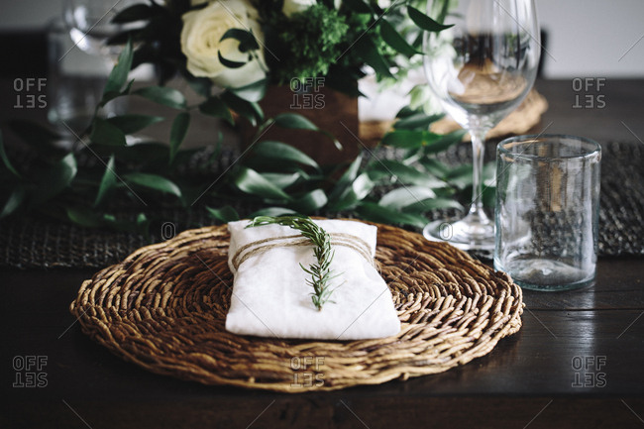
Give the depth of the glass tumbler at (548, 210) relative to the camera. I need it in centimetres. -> 92.6cm.
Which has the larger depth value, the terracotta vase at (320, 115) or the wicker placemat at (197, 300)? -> The terracotta vase.
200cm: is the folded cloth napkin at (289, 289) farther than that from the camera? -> No.
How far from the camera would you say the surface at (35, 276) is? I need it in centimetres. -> 99.3cm.
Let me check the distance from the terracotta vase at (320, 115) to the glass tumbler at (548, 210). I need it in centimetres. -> 34.6cm.
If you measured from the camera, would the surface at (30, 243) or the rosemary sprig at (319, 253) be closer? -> The rosemary sprig at (319, 253).
